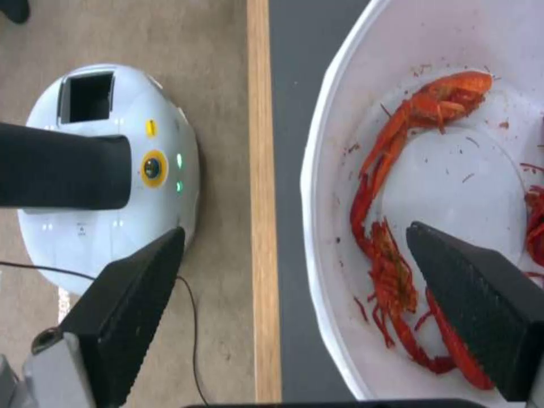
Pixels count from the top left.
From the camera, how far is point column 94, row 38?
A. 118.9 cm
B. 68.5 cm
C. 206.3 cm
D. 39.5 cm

A

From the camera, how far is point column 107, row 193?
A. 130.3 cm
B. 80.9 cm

B

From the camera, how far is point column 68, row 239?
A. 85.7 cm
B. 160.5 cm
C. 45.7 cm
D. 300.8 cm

A

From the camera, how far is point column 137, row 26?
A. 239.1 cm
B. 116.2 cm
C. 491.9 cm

B

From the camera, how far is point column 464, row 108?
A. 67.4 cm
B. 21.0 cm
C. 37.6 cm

B

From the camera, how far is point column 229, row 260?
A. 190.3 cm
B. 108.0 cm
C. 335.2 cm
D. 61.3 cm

B

